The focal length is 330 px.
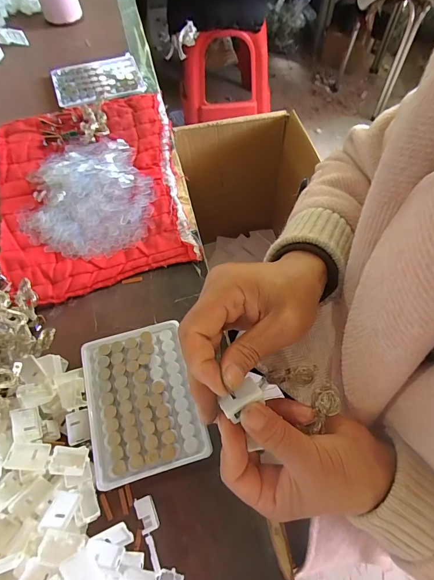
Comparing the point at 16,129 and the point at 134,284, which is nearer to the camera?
the point at 134,284

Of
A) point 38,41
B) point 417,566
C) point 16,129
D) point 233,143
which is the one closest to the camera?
point 417,566

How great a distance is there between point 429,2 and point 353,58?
1.520ft

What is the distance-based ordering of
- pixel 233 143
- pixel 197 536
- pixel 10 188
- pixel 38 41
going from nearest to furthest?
pixel 197 536, pixel 10 188, pixel 38 41, pixel 233 143

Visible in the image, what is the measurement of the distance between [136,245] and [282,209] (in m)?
0.870

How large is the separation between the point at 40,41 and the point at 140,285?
55.5cm

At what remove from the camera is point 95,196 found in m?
0.425

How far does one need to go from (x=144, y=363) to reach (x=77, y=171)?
26.9 centimetres

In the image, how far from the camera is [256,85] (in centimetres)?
138.5

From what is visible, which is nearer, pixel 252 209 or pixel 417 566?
pixel 417 566

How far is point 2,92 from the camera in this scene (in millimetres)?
590

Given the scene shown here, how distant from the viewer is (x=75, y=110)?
1.695ft

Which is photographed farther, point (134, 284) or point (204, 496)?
point (134, 284)

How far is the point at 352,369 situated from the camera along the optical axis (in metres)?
0.221

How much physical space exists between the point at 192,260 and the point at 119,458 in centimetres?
21.5

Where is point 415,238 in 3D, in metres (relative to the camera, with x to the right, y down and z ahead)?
(0.111, -0.029, 0.179)

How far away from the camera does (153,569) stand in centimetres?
23.5

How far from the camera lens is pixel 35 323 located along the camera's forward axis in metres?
0.352

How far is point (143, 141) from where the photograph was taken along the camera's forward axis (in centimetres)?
47.7

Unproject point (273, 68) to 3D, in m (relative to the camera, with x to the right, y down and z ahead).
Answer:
(0.295, -1.112, 1.735)

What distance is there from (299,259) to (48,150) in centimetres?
40.0

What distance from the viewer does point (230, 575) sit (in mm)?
239

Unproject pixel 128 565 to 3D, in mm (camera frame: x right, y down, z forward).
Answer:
(-65, 201, 232)
